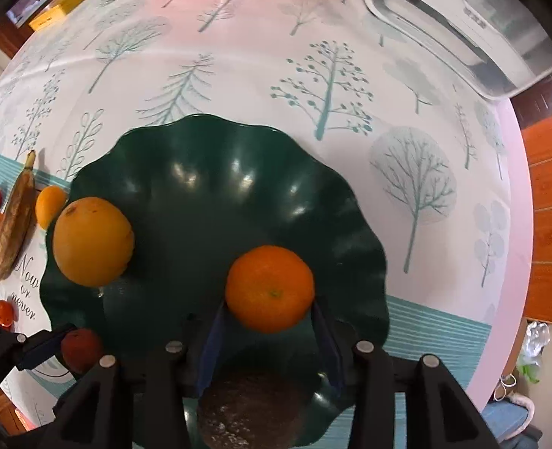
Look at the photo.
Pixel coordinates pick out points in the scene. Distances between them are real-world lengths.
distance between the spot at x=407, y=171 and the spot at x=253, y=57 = 16.2 centimetres.
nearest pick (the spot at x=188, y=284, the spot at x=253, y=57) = The spot at x=188, y=284.
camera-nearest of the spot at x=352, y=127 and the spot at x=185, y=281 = The spot at x=185, y=281.
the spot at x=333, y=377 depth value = 6.9 centimetres.
